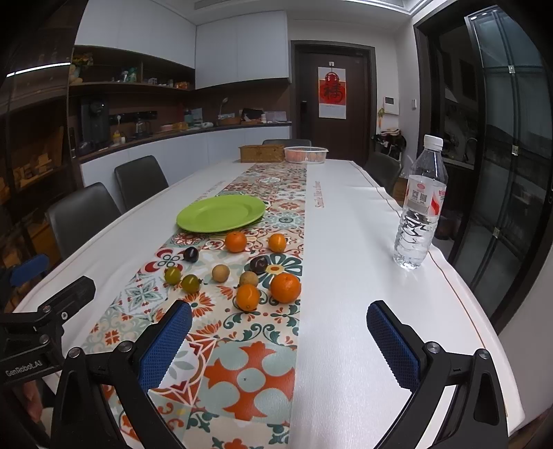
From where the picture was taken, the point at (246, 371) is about 18.5 centimetres away.
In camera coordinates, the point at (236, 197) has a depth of 58.9 centimetres.
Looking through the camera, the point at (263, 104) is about 204.4 centimetres away.
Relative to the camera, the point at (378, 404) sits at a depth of 14.2 centimetres.
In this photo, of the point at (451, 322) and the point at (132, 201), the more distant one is the point at (132, 201).
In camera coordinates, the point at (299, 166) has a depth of 104.5 centimetres.
